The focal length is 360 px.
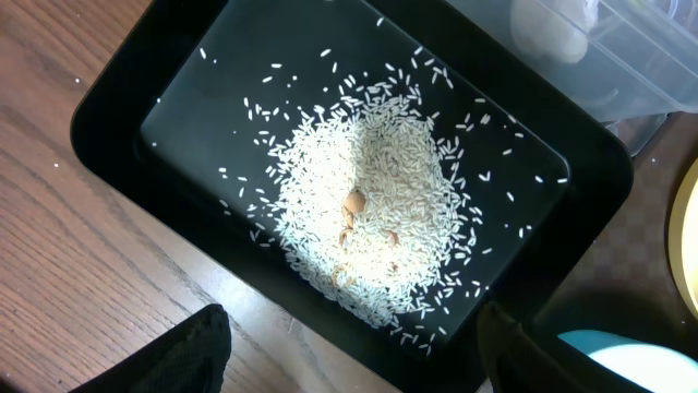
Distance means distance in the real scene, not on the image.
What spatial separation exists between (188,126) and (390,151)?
131 mm

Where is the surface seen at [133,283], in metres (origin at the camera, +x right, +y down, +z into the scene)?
(-0.146, 0.057, 0.235)

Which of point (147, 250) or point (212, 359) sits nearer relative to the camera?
point (212, 359)

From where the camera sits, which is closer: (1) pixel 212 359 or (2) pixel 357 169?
(1) pixel 212 359

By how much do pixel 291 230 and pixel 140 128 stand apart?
11.7cm

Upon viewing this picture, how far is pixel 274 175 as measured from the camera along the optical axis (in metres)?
0.23

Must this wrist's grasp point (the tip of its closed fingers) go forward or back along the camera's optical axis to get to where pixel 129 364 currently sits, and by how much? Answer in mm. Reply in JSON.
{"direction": "back", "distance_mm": 34}

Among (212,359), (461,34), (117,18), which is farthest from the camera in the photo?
(117,18)

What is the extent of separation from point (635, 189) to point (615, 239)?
0.118 ft

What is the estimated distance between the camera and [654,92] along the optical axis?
0.538 feet

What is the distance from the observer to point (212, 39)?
0.731ft

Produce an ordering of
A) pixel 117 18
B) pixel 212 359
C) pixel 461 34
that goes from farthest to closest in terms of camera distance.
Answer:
pixel 117 18
pixel 461 34
pixel 212 359

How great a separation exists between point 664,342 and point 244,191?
0.30m

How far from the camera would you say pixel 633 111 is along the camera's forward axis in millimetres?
201

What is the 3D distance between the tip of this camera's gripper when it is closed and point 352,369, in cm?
16.9

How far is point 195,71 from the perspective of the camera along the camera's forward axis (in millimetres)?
224

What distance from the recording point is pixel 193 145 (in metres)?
0.23

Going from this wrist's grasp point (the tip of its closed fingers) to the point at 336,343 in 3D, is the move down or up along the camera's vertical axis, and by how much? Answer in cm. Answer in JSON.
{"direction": "down", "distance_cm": 4.8}

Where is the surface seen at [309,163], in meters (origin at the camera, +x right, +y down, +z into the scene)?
(-0.027, -0.022, 0.228)

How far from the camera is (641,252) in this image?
9.38 inches

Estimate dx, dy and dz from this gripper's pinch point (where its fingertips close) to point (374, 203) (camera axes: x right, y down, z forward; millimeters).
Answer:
(15, -30, 128)

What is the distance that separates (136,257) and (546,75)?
287mm

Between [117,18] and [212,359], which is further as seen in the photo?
[117,18]

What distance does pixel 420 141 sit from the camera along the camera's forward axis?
228 millimetres

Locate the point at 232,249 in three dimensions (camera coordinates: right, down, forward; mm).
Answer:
(-72, 32, 215)

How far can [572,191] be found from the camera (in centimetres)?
23.2

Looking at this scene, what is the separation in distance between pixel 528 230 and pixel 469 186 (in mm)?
51
